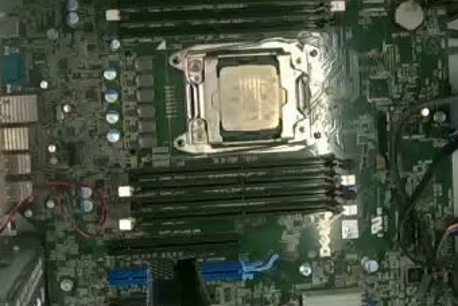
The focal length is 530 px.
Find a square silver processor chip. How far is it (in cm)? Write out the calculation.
Pixel: (249, 88)
Endpoints: (250, 65), (250, 131)
Span in pixels = 131 - 65 = 66 px
Real span: about 4.4 cm
Depth = focal length * real span / span in pixels = 530 * 4.4 / 66 = 35.3 cm
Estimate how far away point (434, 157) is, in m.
0.36
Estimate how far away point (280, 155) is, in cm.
36.2
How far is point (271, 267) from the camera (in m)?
0.36
